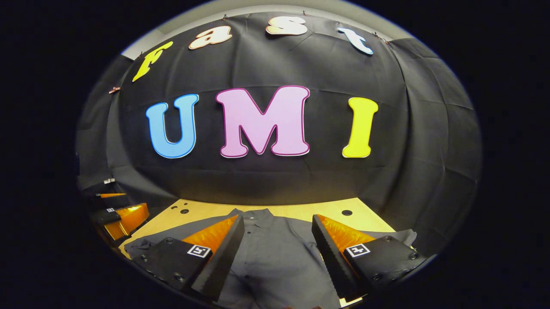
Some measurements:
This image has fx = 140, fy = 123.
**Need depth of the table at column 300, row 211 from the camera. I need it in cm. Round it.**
62 cm

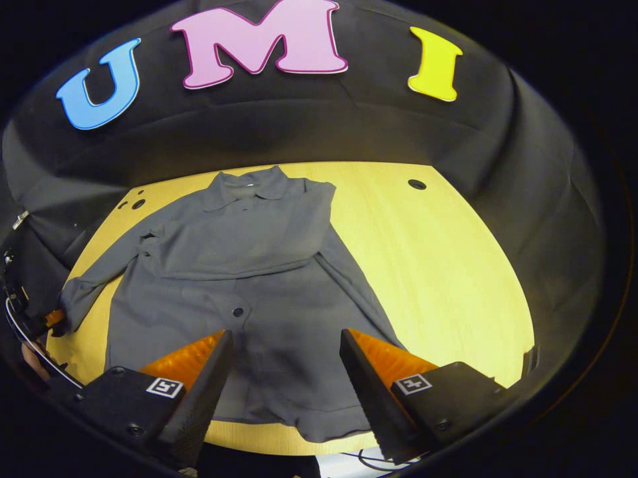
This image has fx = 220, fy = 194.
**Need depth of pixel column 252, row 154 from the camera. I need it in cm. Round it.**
54 cm

